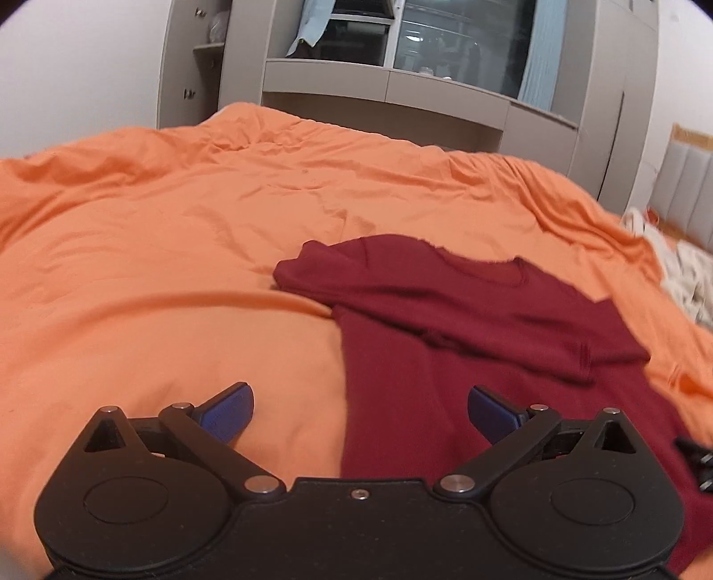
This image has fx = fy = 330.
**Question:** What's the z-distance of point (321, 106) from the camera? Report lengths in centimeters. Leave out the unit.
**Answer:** 171.8

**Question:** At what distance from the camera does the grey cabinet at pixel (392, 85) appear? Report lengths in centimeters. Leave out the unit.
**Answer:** 149.7

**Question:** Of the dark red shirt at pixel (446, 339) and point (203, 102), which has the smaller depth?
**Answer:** dark red shirt at pixel (446, 339)

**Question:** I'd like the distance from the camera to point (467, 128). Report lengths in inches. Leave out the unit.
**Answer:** 66.2

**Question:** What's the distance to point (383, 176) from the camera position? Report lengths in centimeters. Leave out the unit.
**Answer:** 86.3

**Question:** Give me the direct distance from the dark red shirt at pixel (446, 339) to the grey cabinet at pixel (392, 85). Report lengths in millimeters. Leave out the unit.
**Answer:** 1727

